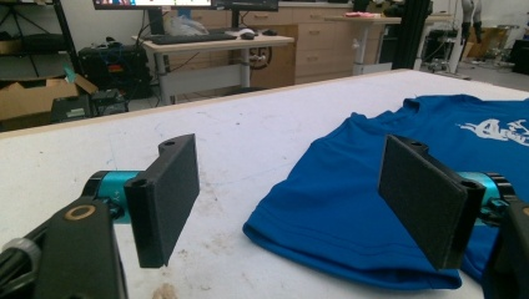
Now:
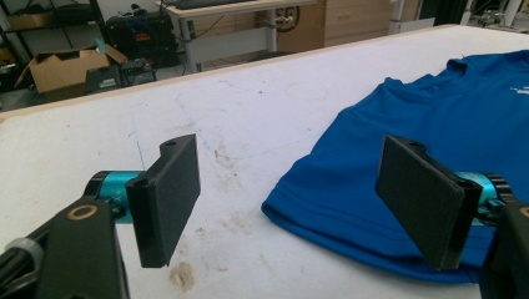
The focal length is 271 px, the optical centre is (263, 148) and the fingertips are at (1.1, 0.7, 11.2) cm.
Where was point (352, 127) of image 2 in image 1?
[324, 156]
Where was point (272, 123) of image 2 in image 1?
[250, 152]
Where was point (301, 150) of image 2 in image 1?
[277, 176]
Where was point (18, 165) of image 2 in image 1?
out of view
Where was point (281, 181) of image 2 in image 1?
[260, 204]
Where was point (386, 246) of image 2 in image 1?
[358, 260]
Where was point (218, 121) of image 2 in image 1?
[198, 149]
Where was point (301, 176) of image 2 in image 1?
[279, 199]
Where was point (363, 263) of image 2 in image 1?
[338, 277]
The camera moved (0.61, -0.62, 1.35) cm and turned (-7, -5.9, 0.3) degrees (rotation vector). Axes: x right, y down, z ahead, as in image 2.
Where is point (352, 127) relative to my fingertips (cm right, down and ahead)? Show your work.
Match in image 1: (324, 156)
Lens distortion: small
Without the rotation = (324, 156) rotated by (7, 5.9, -0.3) degrees = (354, 122)
Disparity in y = 122 − 127 = -5 px, too small to triangulate
Depth by eye ≈ 23.8 cm
Right of the camera = (x − centre x) × depth ÷ focal length = (352 − 263) × 23.8 ÷ 271 = 7.8 cm
Down from the camera = (y − centre y) × depth ÷ focal length = (127 − 148) × 23.8 ÷ 271 = -1.8 cm
Offset = (right, down, depth) − fingertips = (7.8, -1.8, 23.8) − (1.1, 0.7, 11.2) = (6.7, -2.5, 12.6) cm
If I closed now, would that point be between the fingertips? no
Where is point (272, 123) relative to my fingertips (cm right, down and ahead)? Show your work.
Match in image 1: (250, 152)
Lens distortion: small
Without the rotation = (250, 152) rotated by (7, 5.9, -0.3) degrees = (278, 119)
Disparity in x = 278 − 272 = 6 px, too small to triangulate
Depth by eye ≈ 25.9 cm
Right of the camera = (x − centre x) × depth ÷ focal length = (272 − 263) × 25.9 ÷ 271 = 0.9 cm
Down from the camera = (y − centre y) × depth ÷ focal length = (123 − 148) × 25.9 ÷ 271 = -2.4 cm
Offset = (right, down, depth) − fingertips = (0.9, -2.4, 25.9) − (1.1, 0.7, 11.2) = (-0.2, -3.1, 14.7) cm
If I closed now, would that point be between the fingertips? no
